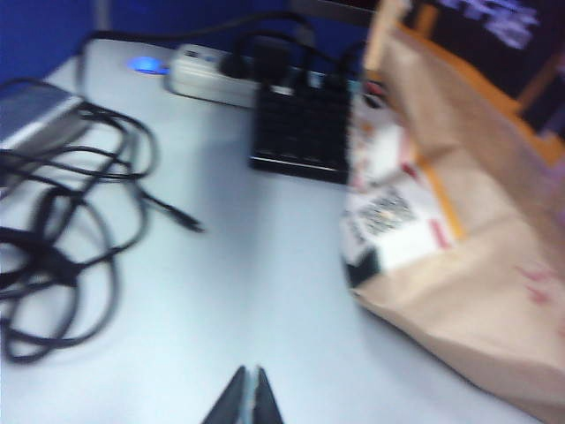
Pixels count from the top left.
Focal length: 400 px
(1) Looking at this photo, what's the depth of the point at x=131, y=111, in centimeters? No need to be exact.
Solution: Looks like 42 cm.
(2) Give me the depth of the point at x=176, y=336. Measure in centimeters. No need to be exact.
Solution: The camera is 24 cm from the point at x=176, y=336.
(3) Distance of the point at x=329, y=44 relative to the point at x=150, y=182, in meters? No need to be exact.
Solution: Roughly 0.37 m in a straight line.
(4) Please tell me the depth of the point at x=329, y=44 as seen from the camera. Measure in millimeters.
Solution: About 581 mm from the camera.
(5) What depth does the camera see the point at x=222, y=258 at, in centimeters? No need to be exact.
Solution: Approximately 29 cm.
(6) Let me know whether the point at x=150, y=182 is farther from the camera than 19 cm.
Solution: Yes
